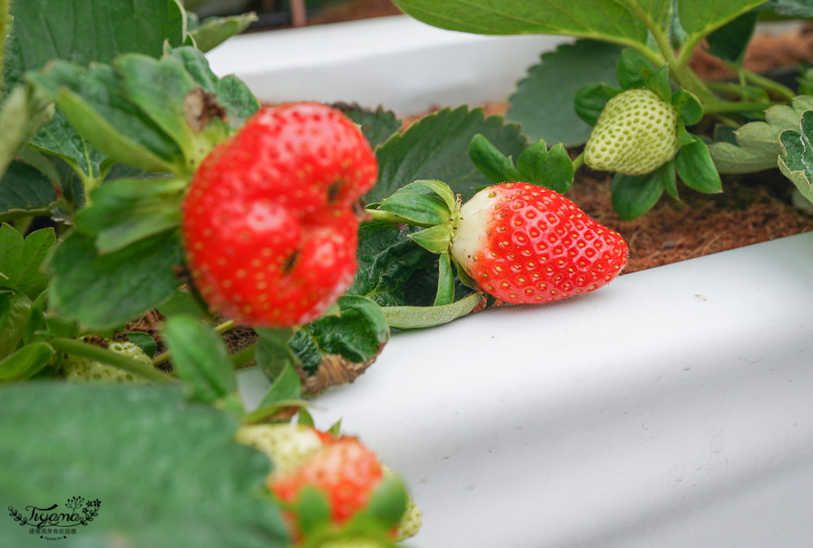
[request] In this picture, how far from the camera is the strawberry leaf @ 442,151?
[reply] About 10.0 in.
[request] Need to know the nearer one: the spot at pixel 332,161 or the spot at pixel 350,59.
[reply] The spot at pixel 332,161 is the nearer one.
[request] Work out whether the spot at pixel 504,441 or the spot at pixel 328,459 is the more distant one.
[reply] the spot at pixel 504,441
[request] Any idea how far the strawberry leaf @ 442,151 is from the spot at pixel 332,161?
[reply] Around 4.1 in.
[request] From the spot at pixel 504,441, how far is the spot at pixel 350,59?
[reply] Just about 7.0 in.
